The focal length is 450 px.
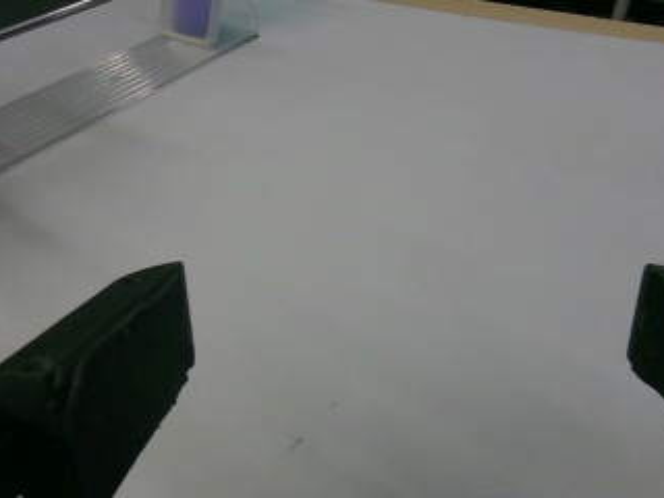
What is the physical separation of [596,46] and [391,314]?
0.292 meters

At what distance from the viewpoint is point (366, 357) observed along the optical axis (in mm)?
180

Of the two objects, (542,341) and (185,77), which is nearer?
(542,341)

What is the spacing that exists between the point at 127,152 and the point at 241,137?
77mm

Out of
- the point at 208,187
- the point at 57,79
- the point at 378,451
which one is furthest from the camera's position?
the point at 57,79

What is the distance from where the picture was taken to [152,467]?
163mm

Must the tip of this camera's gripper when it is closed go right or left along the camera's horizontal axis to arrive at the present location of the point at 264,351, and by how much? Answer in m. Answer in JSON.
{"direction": "left", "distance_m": 0.045}

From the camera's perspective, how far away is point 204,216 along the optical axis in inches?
9.99

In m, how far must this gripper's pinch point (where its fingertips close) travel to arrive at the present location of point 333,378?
0.081

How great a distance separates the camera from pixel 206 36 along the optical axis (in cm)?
41.2

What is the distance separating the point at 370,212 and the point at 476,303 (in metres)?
0.077

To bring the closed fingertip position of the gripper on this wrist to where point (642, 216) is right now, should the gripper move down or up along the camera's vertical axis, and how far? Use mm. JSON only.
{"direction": "up", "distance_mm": 22}

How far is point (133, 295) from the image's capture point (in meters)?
0.074

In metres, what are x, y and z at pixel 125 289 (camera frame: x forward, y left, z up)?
(0.076, 0.033, -0.007)

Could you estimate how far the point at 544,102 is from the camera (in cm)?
28.8

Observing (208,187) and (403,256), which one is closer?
(403,256)

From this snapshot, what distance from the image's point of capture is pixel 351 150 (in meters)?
0.278

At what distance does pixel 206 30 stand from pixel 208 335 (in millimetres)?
319

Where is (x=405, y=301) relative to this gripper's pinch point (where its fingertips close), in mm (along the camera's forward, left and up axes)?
(85, -14, -17)

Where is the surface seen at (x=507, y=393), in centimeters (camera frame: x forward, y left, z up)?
(16.1, -6.5, -5.3)

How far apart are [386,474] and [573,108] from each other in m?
0.251

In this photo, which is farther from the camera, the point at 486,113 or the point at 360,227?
the point at 486,113

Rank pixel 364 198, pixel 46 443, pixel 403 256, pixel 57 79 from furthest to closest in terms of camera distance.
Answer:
pixel 57 79
pixel 364 198
pixel 403 256
pixel 46 443

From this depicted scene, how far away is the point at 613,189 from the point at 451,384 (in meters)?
0.143

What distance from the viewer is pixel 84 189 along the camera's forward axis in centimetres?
28.7

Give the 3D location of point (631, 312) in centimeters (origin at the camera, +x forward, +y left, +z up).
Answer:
(17.5, -12.3, -2.6)

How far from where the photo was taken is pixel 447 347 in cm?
17.8
